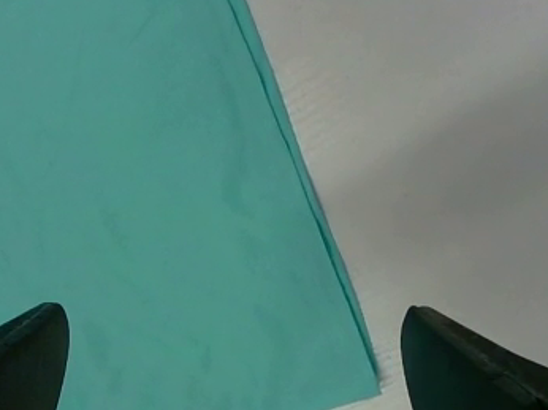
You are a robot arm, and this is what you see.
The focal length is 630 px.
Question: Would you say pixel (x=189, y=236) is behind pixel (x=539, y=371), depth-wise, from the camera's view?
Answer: Yep

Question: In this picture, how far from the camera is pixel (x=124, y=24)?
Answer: 330 millimeters

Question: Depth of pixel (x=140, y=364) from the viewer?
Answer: 353 millimeters

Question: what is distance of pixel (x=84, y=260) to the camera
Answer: 347 millimeters

